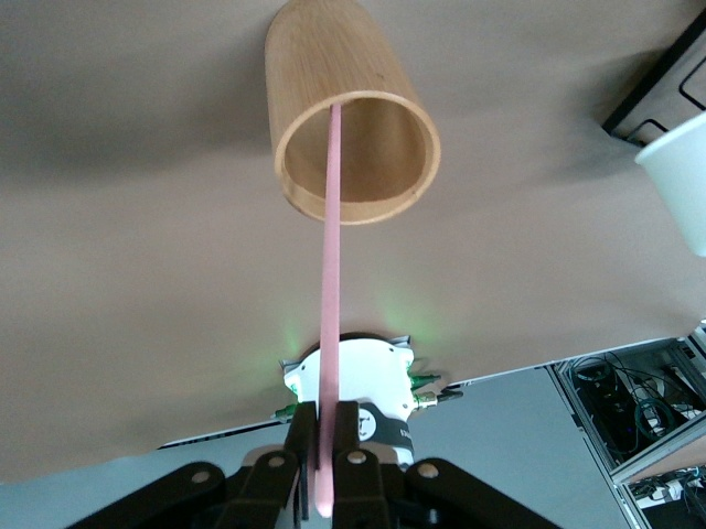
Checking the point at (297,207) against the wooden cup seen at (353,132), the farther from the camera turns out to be the wooden cup seen at (353,132).
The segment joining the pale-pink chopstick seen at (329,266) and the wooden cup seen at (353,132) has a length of 122 millimeters.
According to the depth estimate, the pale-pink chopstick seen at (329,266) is 184 millimeters from the camera.
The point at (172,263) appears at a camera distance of 410 millimeters.
